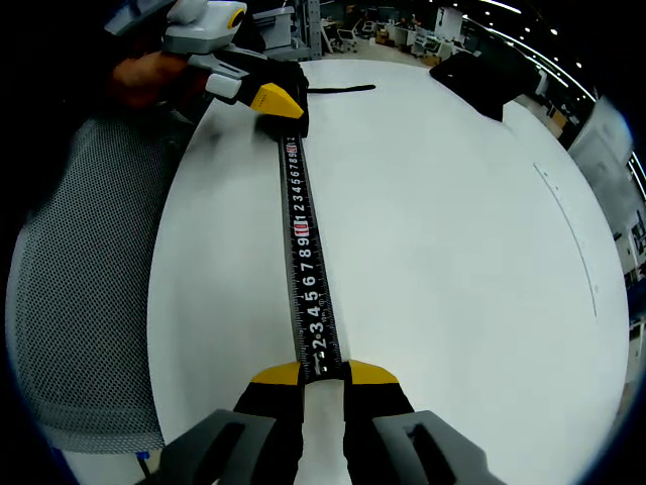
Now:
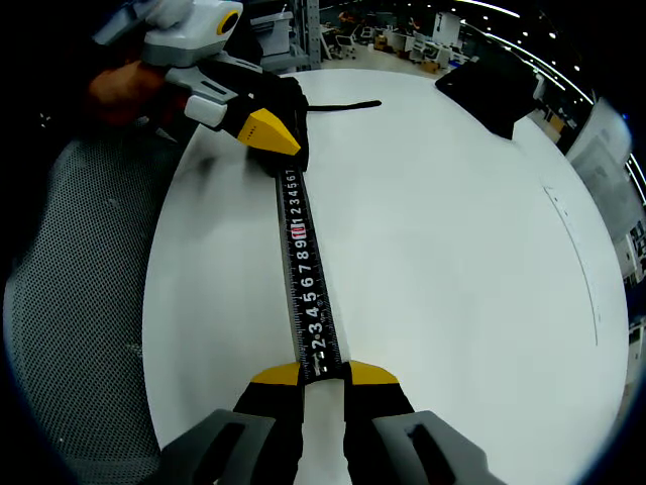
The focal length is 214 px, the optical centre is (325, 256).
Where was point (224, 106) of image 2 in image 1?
[239, 81]
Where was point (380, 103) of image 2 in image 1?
[374, 87]
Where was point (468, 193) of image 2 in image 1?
[454, 159]
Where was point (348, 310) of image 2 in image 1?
[343, 244]
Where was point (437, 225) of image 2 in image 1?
[423, 181]
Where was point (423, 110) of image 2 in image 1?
[415, 93]
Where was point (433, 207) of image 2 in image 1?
[419, 167]
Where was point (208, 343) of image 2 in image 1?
[213, 279]
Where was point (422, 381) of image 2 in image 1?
[415, 313]
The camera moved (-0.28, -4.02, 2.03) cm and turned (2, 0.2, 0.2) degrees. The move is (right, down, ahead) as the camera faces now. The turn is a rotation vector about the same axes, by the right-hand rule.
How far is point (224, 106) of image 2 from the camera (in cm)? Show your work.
Match in image 1: (239, 81)
Lens distortion: too large to triangulate
Depth by eye ~ 12.5 cm
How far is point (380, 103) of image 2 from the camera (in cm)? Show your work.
Match in image 1: (374, 87)
Lens distortion: too large to triangulate
Depth by eye ~ 26.5 cm
